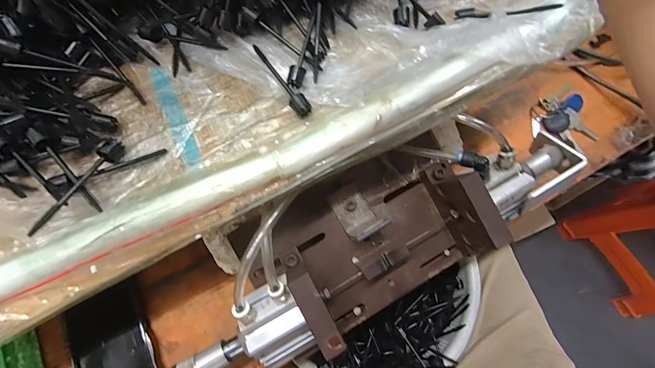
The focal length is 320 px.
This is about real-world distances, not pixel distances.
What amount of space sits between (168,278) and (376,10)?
0.360 meters

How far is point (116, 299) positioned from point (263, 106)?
27.0 cm

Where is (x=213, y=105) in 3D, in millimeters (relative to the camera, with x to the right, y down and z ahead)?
(-100, -69, 279)

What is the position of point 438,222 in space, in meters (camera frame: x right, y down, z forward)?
(0.122, 0.042, 0.348)

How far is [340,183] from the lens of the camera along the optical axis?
331 mm

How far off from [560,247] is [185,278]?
1119 millimetres

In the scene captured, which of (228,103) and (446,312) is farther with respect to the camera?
(446,312)

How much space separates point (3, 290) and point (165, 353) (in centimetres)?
16.5

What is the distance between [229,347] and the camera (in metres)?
0.275

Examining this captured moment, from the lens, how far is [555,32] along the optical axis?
0.271 meters

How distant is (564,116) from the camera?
1.347ft

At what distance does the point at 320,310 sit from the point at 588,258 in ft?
3.594

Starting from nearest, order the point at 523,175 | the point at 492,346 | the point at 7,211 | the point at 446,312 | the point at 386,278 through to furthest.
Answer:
the point at 7,211 → the point at 523,175 → the point at 386,278 → the point at 492,346 → the point at 446,312

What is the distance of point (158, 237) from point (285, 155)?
0.367ft

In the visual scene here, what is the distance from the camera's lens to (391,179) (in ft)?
1.130

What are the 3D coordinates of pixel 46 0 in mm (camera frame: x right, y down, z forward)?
(-221, -144, 249)

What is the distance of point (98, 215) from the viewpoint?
23.3 centimetres

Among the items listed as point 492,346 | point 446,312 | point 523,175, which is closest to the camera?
point 523,175

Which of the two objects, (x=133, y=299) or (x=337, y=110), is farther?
(x=133, y=299)

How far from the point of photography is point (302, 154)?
24.3 centimetres

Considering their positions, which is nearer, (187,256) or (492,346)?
(187,256)

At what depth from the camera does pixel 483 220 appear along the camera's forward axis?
28.1cm

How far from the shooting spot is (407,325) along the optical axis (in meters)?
0.477
